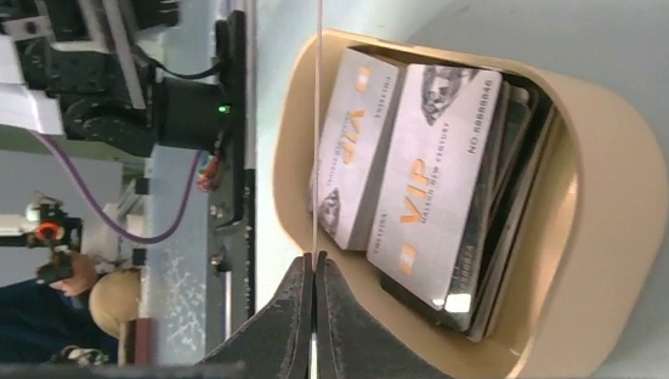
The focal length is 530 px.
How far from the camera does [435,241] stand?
0.634 ft

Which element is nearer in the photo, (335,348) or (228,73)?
(335,348)

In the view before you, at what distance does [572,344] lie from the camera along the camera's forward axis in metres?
0.134

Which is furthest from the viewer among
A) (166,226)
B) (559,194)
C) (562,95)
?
(166,226)

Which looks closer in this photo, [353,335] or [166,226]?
[353,335]

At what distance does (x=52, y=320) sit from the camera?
1.132 metres

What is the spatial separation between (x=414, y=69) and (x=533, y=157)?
6.7 centimetres

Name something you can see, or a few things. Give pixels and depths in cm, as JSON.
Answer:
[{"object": "tray", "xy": [614, 184], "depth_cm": 12.5}]

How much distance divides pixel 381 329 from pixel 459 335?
103 mm

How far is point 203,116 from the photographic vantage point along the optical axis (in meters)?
0.464

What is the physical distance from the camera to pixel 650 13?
6.06 inches

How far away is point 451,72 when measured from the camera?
0.193m

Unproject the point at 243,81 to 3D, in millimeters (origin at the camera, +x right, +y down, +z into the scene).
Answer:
(-83, -98, 478)

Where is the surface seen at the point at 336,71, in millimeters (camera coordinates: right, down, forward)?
(1, -60, 268)

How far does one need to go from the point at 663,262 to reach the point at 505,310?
5.3 centimetres

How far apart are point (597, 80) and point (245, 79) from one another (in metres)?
0.357

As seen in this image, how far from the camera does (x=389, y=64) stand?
0.736 feet

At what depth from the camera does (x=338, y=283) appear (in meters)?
0.120
